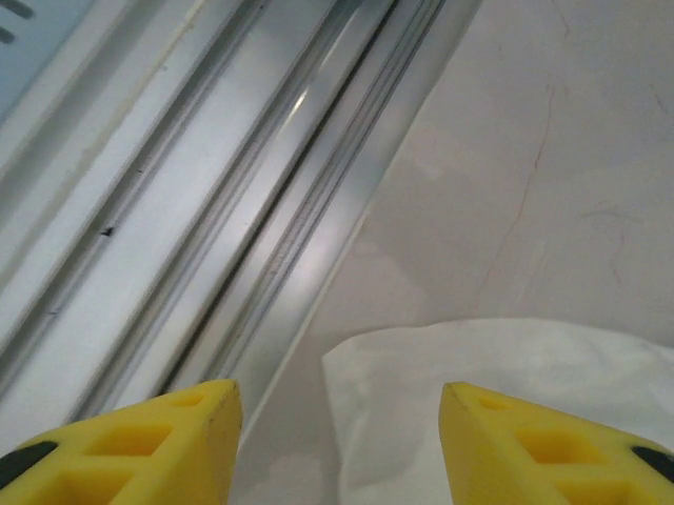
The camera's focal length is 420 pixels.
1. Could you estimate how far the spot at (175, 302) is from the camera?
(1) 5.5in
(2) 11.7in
1
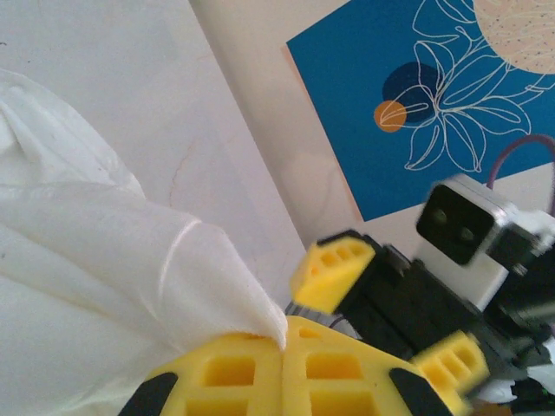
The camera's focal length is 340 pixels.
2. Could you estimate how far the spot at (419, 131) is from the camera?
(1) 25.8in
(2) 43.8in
1
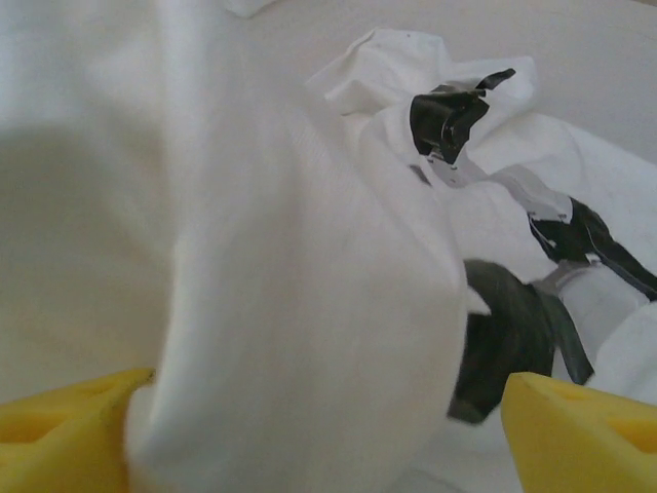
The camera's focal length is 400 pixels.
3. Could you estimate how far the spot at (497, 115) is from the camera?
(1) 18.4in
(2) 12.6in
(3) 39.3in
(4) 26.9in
2
